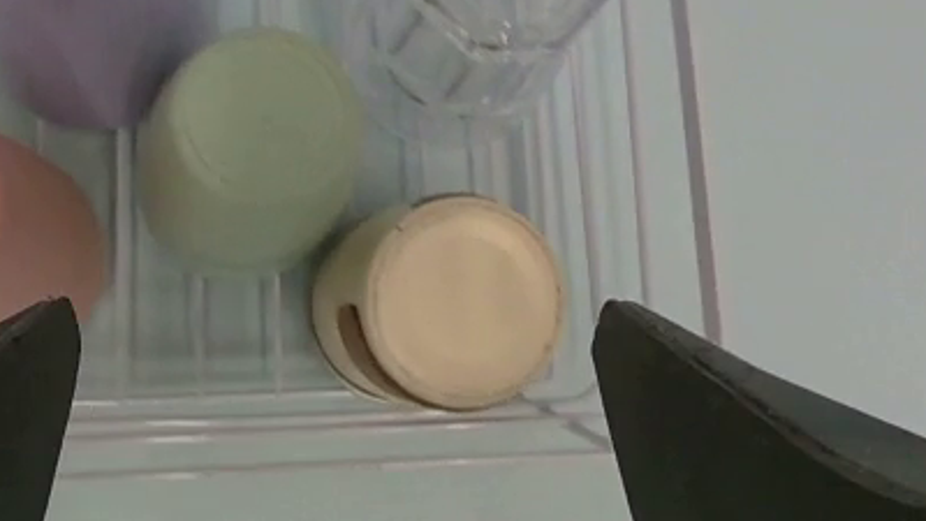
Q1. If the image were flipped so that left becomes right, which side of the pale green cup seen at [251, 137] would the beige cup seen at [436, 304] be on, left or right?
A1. left

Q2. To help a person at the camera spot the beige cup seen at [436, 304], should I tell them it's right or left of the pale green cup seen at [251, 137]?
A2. right

